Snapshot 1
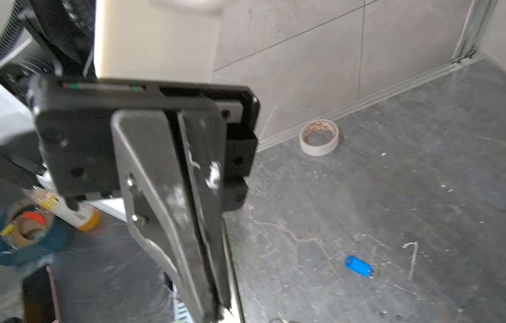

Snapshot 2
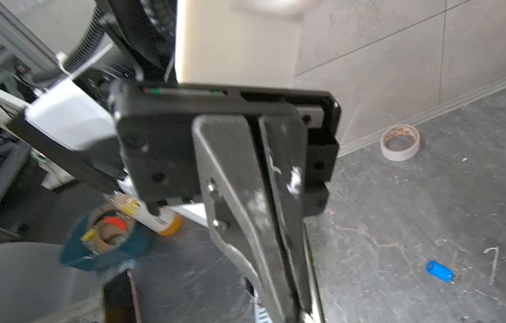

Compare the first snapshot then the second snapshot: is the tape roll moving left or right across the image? Right.
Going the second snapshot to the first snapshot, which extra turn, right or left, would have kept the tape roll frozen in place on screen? Left.
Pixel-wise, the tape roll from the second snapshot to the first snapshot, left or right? Left.
